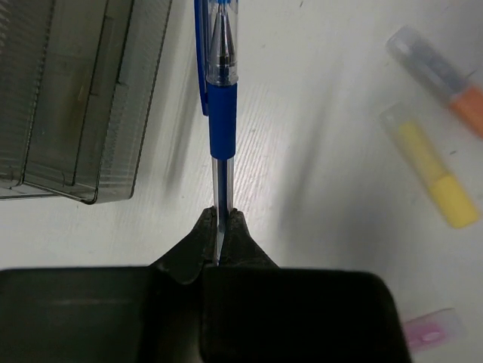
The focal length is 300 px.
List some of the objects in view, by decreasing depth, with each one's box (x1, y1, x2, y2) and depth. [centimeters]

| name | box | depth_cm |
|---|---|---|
| clear plastic container | [0, 0, 171, 203] | 32.5 |
| clear plastic container | [386, 26, 483, 138] | 25.1 |
| yellow tube | [381, 104, 479, 228] | 24.3 |

